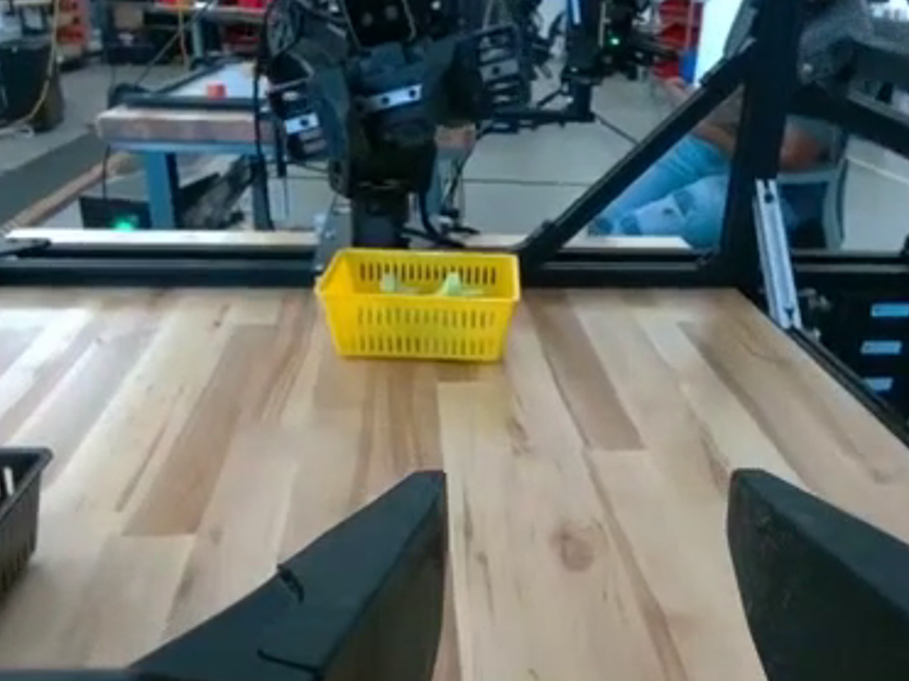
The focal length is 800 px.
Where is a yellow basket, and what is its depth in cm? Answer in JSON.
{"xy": [388, 327], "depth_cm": 60.6}
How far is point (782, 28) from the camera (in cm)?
71.5
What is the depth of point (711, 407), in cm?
58.1
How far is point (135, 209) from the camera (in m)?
2.42
